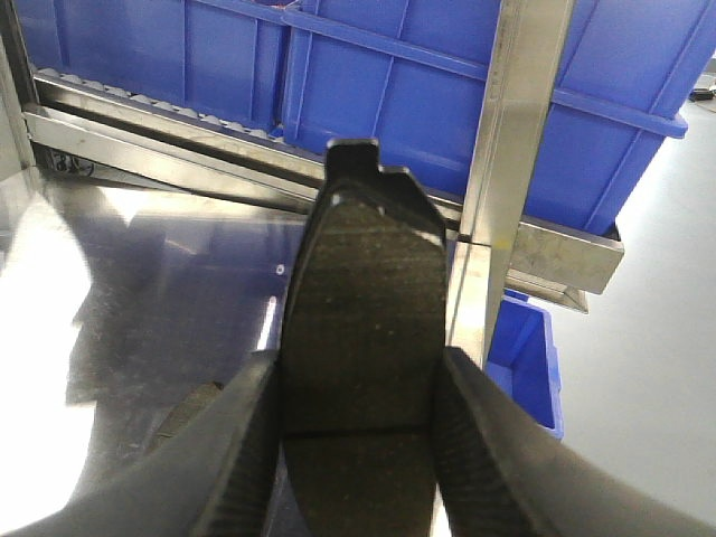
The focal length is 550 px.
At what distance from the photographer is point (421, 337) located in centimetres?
11.2

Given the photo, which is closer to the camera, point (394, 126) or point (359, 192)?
point (359, 192)

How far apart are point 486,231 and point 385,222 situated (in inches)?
21.83

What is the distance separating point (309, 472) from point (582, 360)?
189.1 cm

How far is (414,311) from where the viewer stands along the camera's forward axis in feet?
0.360

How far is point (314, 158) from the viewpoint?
2.320ft

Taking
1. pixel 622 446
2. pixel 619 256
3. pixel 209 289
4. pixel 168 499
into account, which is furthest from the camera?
pixel 622 446

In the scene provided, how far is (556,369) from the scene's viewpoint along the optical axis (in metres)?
1.132

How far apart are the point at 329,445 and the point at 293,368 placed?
0.019 metres

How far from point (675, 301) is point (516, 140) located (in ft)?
6.244

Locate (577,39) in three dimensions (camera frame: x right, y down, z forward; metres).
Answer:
(0.237, -0.229, 0.597)

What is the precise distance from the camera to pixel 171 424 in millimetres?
392

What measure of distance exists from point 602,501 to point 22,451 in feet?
1.345

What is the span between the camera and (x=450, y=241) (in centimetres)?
65.7

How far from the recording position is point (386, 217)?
0.105 m

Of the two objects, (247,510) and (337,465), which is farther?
(337,465)

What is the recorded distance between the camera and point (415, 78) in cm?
65.6

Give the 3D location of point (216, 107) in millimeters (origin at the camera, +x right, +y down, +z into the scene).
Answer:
(-202, -206, 791)

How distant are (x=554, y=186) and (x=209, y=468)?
2.261ft

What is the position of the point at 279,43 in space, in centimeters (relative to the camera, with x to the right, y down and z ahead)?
(-10.1, -27.0, 71.3)

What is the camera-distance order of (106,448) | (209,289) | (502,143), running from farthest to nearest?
1. (502,143)
2. (209,289)
3. (106,448)

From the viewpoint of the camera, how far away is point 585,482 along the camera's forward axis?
0.070 metres
